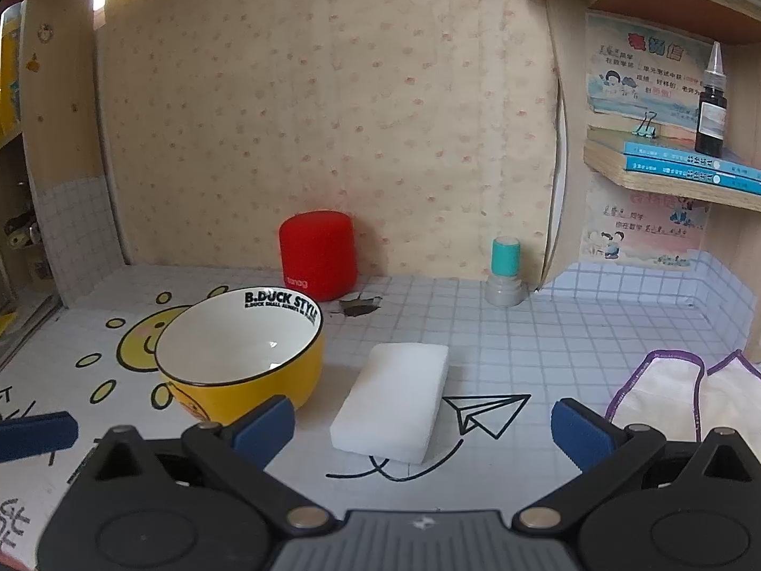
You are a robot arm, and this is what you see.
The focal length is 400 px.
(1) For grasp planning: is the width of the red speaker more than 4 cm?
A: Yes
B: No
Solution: A
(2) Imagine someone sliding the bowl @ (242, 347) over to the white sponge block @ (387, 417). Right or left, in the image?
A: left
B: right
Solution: B
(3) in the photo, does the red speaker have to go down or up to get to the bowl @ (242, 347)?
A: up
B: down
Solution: B
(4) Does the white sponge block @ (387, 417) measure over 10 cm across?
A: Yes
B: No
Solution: B
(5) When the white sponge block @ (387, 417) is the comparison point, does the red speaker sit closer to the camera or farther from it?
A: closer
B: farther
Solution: B
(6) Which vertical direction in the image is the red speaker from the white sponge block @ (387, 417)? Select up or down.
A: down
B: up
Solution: B
